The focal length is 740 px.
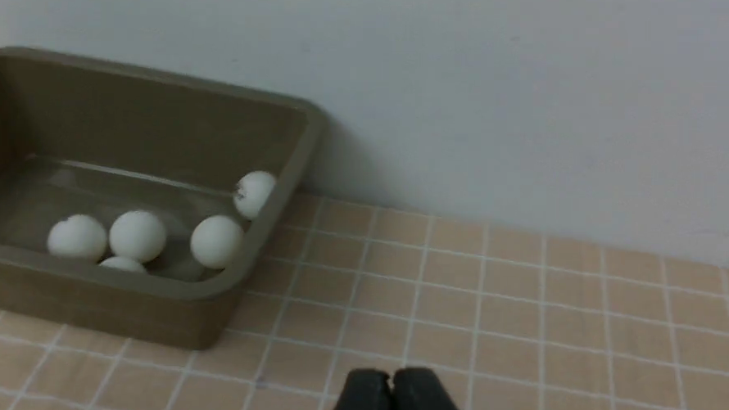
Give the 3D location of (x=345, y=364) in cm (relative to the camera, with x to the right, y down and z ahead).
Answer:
(-1.3, 11.1, 51.0)

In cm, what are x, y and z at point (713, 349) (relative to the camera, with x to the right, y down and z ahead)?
(25.4, 10.5, 54.0)

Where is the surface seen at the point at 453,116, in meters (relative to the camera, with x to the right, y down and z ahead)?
(0.069, -0.069, 0.582)

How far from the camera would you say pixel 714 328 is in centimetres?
55.6

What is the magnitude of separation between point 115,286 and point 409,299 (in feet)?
0.730

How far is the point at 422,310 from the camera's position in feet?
1.815

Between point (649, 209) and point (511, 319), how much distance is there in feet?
0.490

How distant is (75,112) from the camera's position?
636mm

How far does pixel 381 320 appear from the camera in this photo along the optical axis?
543 mm

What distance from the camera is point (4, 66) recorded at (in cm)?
62.6

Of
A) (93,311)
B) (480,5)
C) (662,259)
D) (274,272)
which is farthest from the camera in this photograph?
(662,259)

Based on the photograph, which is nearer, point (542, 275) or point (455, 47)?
point (455, 47)

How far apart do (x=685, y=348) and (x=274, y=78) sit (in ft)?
1.224

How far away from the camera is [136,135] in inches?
24.98

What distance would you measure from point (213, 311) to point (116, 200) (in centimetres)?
20.2

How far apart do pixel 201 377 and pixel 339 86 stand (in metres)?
0.247

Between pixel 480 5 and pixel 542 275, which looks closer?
pixel 480 5

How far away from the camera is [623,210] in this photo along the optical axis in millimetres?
600

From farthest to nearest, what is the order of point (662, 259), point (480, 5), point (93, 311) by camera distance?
point (662, 259)
point (480, 5)
point (93, 311)

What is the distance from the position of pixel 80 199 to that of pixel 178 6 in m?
0.181

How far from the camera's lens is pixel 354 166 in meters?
0.632

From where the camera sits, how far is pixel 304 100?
60.2cm

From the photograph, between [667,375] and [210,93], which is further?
[210,93]
